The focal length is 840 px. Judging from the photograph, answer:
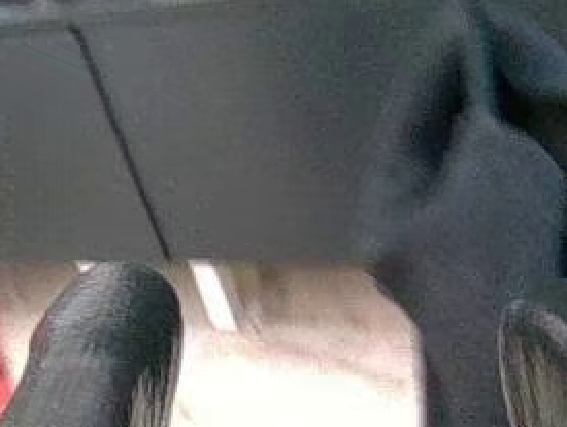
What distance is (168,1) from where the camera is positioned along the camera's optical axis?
82.3 centimetres

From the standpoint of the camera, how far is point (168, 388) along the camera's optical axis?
90 mm

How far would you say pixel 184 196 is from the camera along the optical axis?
3.157 feet

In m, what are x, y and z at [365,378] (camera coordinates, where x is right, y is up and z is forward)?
(0.112, -0.224, 1.118)

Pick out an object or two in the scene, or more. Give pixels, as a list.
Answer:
- black garment (506, 192)

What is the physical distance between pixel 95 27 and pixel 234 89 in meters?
0.153

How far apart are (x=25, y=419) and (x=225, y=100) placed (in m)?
0.810

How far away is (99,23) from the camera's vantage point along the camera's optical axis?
852 mm

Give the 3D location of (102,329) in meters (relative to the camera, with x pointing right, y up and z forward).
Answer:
(-0.017, -0.011, 0.079)

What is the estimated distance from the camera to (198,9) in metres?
0.814

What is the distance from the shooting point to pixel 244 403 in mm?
1128

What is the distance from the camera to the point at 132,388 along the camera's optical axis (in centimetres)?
7.2

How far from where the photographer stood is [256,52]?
32.41 inches

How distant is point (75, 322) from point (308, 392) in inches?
41.91
